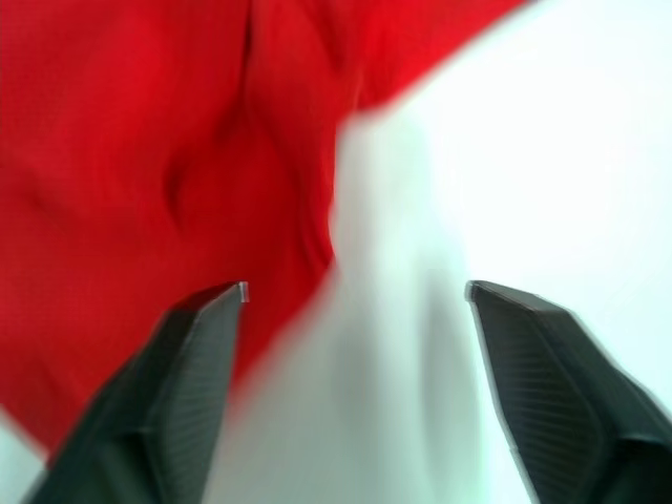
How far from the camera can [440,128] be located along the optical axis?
139 mm

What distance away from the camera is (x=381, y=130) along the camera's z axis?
139mm

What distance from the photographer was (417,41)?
14.2 centimetres

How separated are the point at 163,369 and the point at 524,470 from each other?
6.7cm

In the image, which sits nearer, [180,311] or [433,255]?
[180,311]

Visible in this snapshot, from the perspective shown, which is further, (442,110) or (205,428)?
(442,110)

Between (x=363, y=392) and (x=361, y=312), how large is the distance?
0.91 inches

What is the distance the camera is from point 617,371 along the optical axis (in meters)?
0.062

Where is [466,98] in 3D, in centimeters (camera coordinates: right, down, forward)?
(4.5, -5.2, 14.1)

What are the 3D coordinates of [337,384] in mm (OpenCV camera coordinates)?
(0, 39, 120)

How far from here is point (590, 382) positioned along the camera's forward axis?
0.198 ft

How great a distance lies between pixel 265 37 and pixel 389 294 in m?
0.089

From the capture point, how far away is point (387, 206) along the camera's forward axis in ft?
0.434

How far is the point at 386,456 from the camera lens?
11.4 cm

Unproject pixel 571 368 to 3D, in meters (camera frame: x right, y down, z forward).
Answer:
(0.036, 0.018, 0.063)

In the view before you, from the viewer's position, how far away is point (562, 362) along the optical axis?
0.064 meters

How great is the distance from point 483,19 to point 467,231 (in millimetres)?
79

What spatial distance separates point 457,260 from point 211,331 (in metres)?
0.079

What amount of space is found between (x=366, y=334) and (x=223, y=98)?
8.5cm

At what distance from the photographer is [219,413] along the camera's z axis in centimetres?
7.8

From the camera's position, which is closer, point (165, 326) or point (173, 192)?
point (165, 326)
